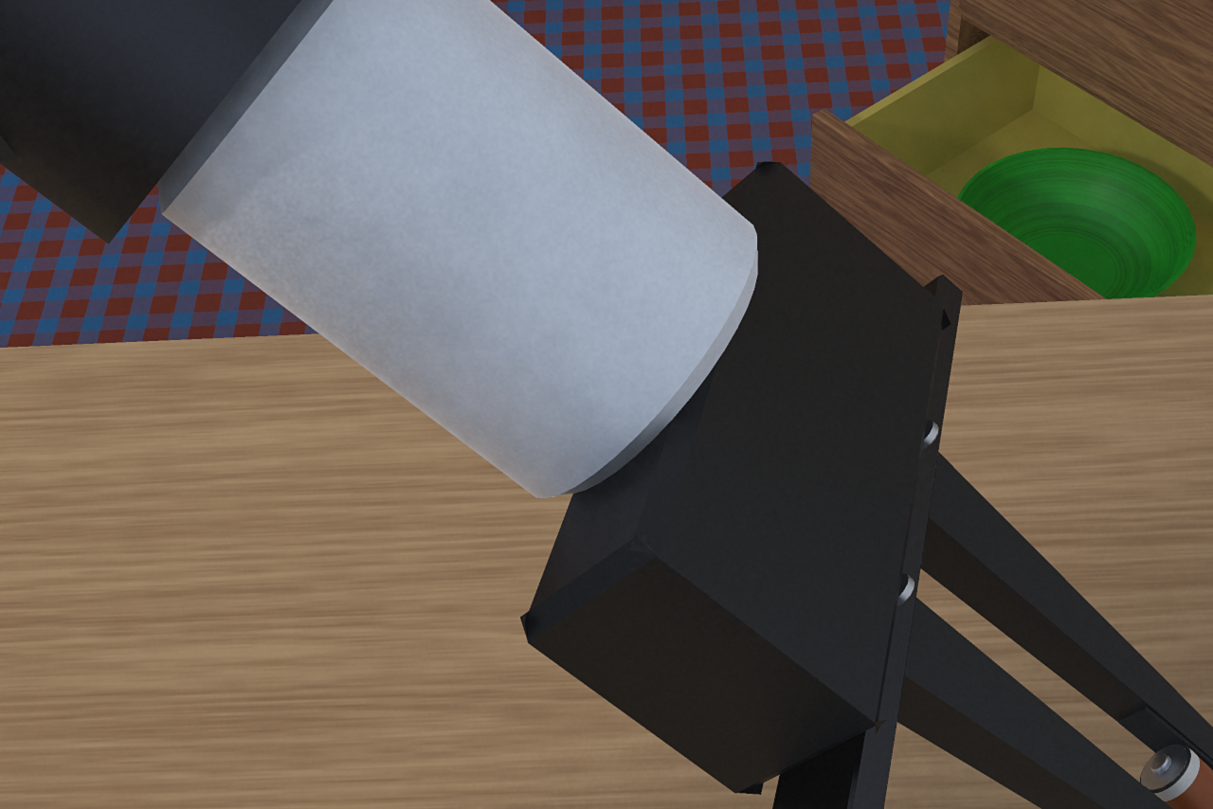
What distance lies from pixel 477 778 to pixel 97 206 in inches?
10.02

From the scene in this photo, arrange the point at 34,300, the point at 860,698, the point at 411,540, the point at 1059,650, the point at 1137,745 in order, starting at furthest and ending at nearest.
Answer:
the point at 34,300 > the point at 411,540 > the point at 1137,745 > the point at 1059,650 > the point at 860,698

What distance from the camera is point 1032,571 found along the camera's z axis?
283mm

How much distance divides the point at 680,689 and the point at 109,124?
4.03 inches

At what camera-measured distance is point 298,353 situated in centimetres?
54.4

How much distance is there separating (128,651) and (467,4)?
0.976ft

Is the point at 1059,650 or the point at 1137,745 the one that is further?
the point at 1137,745

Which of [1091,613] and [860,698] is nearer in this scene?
[860,698]

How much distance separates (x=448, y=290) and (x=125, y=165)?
0.140ft

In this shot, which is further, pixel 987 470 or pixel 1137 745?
pixel 987 470

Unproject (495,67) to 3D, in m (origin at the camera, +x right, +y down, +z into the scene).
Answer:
(-0.014, -0.044, 0.221)

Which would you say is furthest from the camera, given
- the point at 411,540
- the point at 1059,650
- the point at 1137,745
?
the point at 411,540

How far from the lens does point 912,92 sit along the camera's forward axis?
4.462 feet

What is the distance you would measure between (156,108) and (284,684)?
0.931 ft

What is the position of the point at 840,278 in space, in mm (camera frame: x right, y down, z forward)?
(37, -20, 271)

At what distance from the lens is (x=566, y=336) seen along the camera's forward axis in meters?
0.223

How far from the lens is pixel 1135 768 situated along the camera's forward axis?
0.429 meters

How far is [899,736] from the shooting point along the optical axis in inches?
17.30

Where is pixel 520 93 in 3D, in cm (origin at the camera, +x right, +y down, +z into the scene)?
(-1.1, -4.0, 22.2)

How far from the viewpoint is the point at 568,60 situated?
1.849m

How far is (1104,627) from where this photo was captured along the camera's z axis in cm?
28.9

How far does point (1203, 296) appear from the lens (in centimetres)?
53.6
